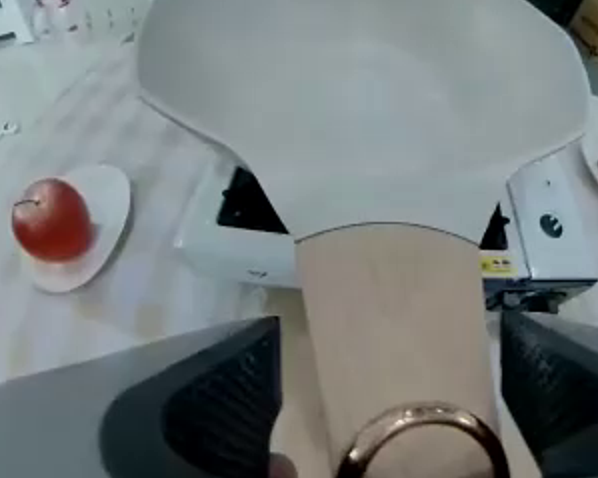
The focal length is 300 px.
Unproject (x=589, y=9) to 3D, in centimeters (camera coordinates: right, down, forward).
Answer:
(285.7, -230.0, 156.0)

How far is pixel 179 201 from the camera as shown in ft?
1.16

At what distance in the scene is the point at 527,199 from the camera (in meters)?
0.21

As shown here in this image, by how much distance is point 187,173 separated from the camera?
36.9 centimetres

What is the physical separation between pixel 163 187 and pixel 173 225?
0.183ft

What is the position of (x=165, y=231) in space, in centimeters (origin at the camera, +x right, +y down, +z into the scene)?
(-14.5, -0.5, 33.7)

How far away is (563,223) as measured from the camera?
0.648ft

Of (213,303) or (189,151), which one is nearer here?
(213,303)

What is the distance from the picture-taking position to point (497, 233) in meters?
0.21

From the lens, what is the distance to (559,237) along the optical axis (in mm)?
194

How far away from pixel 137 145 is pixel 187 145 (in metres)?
0.07

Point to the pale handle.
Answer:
(385, 307)

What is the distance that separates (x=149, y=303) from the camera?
0.999 ft

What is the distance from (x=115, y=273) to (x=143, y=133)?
0.20 m

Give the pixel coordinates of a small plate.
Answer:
(107,205)

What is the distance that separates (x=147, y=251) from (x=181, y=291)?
63 millimetres

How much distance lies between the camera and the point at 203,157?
378mm
